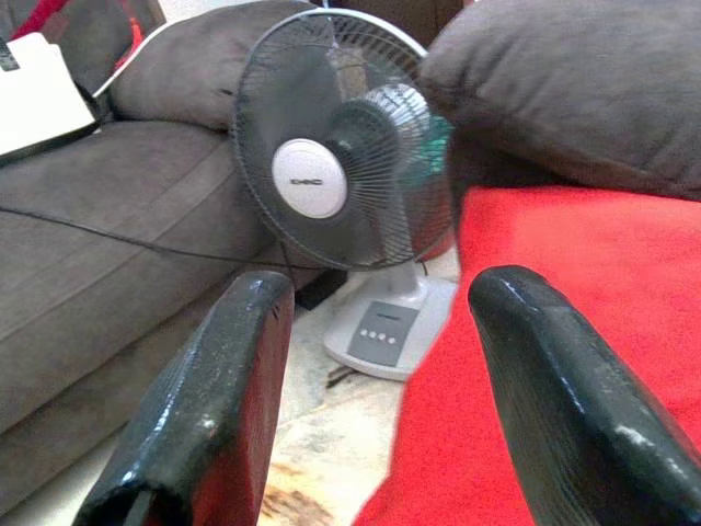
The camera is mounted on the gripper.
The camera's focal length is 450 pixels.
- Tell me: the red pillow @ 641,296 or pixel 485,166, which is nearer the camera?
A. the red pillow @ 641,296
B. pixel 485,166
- A.
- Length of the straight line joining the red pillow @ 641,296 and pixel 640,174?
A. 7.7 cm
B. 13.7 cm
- A.
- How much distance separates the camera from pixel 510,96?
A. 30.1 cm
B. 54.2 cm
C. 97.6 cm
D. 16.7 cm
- A.
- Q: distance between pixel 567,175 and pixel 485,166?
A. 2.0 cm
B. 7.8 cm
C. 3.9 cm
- B.
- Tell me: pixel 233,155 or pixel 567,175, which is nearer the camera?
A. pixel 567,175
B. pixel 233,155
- A.
